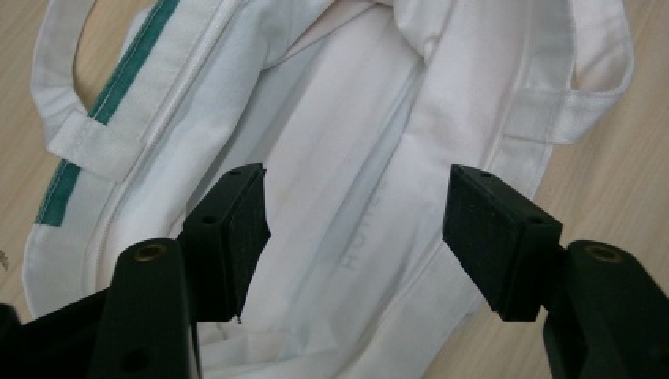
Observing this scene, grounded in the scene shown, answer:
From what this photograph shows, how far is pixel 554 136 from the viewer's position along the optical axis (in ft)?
0.490

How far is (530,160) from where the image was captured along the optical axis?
0.516ft

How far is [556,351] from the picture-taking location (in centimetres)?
6.7

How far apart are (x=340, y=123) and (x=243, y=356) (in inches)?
5.93

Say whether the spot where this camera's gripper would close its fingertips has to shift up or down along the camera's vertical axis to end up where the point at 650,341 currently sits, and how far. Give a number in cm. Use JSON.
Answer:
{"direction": "down", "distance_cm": 2.1}

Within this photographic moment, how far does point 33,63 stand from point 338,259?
0.255m

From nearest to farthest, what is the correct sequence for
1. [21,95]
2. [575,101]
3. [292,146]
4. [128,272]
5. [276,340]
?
[128,272] → [575,101] → [276,340] → [292,146] → [21,95]

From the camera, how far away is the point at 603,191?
197 mm

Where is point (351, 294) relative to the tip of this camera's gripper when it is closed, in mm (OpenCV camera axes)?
(-2, 49, 56)

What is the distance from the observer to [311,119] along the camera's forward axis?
0.227 metres

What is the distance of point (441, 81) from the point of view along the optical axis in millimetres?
190

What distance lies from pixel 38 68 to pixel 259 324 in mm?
237

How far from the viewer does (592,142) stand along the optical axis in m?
0.203

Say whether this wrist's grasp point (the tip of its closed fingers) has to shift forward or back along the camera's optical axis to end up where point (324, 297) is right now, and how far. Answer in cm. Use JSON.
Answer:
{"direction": "forward", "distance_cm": 5.9}

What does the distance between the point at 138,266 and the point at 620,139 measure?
252mm

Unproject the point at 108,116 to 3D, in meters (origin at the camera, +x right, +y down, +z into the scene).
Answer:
(-0.114, -0.037, 0.171)

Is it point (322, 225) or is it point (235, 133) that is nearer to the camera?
point (322, 225)

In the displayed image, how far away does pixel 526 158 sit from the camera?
15.9 cm

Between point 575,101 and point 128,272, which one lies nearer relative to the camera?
point 128,272

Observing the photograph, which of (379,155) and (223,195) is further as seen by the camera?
(379,155)

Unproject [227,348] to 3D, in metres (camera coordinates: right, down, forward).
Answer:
(-0.060, 0.089, 0.192)

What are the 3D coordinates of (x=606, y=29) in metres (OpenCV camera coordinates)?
(0.140, -0.083, 0.175)

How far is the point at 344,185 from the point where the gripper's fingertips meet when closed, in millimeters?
104

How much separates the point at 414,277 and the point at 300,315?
65mm

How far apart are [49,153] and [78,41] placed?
9.3cm

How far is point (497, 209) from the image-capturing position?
0.082m

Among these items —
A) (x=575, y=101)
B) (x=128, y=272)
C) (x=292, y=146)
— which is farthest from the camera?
(x=292, y=146)
